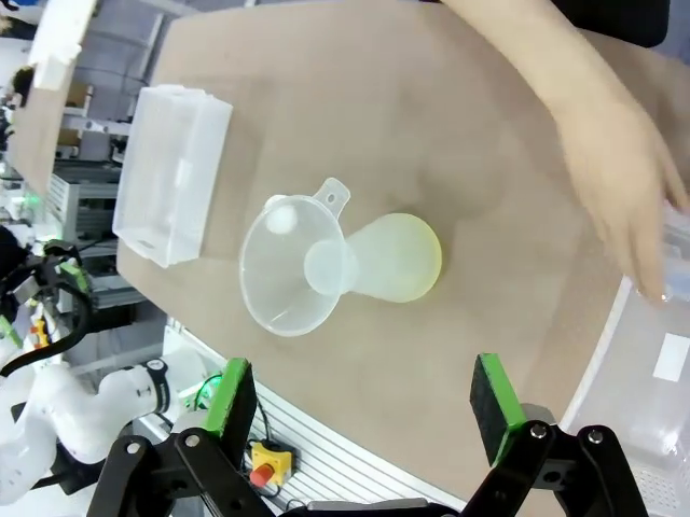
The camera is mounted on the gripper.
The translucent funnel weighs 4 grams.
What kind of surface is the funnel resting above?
A plain brown tabletop
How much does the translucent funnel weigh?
4 grams
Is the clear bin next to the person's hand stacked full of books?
No, there are no books in that bin.
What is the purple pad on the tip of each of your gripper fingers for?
The pads on your gripper fingertips are green, not purple, and the photo doesn't show what they're for.
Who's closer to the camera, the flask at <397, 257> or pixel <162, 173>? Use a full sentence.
Of the flask at <397, 257> and pixel <162, 173>, the one in front from the camera's view is the flask at <397, 257>.
